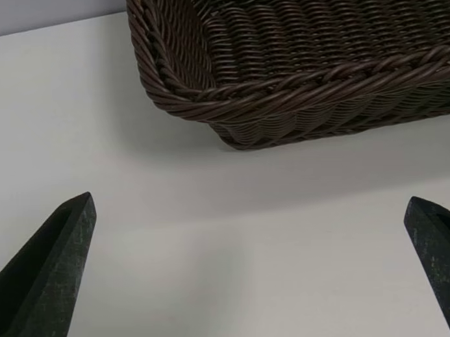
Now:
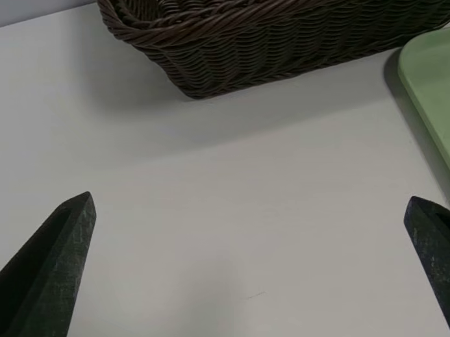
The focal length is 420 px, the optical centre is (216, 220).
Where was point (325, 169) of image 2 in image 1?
[386, 258]
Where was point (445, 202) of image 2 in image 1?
out of view
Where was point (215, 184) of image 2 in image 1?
[257, 262]
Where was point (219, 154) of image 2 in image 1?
[263, 224]
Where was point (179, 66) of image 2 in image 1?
[227, 126]
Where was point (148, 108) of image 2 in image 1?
[184, 154]
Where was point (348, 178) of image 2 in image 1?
[413, 275]
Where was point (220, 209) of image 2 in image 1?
[261, 296]
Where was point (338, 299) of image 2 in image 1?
out of view
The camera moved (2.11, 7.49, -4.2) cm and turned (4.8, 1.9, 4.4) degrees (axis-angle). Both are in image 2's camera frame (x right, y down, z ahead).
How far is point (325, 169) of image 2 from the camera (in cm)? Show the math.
Same point in image 1: (386, 258)
Lens distortion: small
With the camera's turn undone = (386, 258) rotated by (-4.8, -1.9, -4.4) degrees = (375, 280)
Shift in y = 280 - 169 = 111 px
Pixels from centre = 280 - 220 = 60 px
Depth = (focal length * move down - pixels from centre * move ahead) / shift = (420 * 7.49 - 60 * (-4.2)) / 111 = (3145.8 - (-252)) / 111 = 3397.8 / 111 = 30.6 cm
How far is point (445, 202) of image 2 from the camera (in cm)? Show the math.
Same point in image 1: out of view, so can't triangulate
Depth by eye ≈ 27.7 cm
